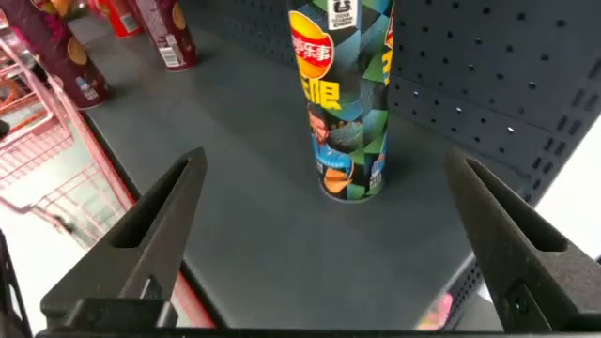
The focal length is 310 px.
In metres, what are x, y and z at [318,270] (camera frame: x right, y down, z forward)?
(0.016, 0.086, 0.264)

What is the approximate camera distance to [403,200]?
30.0 cm

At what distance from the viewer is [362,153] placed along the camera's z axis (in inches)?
10.13

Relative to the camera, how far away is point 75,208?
164.8 centimetres

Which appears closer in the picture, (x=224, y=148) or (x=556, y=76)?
(x=556, y=76)

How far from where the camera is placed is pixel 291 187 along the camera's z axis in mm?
334

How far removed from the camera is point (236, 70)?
531 millimetres

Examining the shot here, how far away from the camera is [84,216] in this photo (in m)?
1.61

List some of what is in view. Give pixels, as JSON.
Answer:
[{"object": "pink cart", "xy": [47, 178]}]

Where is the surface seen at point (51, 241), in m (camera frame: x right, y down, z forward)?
(-1.269, 0.364, 1.565)

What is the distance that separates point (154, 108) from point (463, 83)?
43.4 centimetres

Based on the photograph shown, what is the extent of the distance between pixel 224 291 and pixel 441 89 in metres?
0.29

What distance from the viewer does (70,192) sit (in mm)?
1722

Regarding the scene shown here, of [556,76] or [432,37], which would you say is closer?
[556,76]

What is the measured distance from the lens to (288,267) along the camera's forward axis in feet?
0.89

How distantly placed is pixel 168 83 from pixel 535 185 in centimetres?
54.6

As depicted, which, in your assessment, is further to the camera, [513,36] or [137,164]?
[137,164]

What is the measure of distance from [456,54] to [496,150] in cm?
10.5
